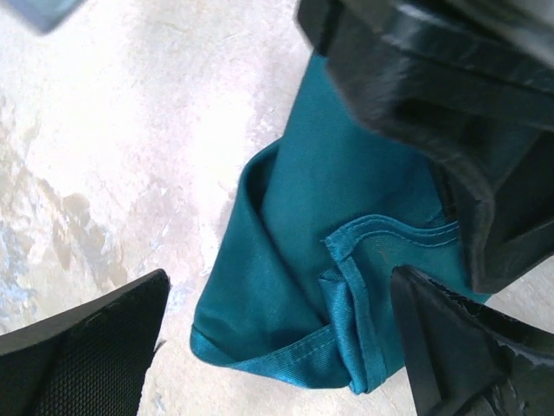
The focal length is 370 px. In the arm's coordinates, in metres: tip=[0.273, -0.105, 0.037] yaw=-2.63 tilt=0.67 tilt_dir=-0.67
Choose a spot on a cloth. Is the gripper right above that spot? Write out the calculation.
Cloth: pixel (338, 218)
Spot straight below the gripper: (287, 272)
Error right in the image ≈ 0.019 m
Error up in the image ≈ 0.022 m
Image right, in the arm's axes = (cos(yaw), sin(yaw)) = (cos(-2.63), sin(-2.63)) = (-0.872, -0.490)
Image up, in the arm's axes = (-sin(yaw), cos(yaw)) = (0.490, -0.872)
Move = error right × image right + error up × image up = 0.019 × (-0.872, -0.490) + 0.022 × (0.490, -0.872) = (-0.006, -0.028) m
New position = tip + move = (0.273, -0.105) + (-0.006, -0.028) = (0.267, -0.133) m
Distance to move = √((-0.006)² + (-0.028)²) = 0.029 m
Lined up (within 0.02 m)? 0.029 ≥ 0.02, so no
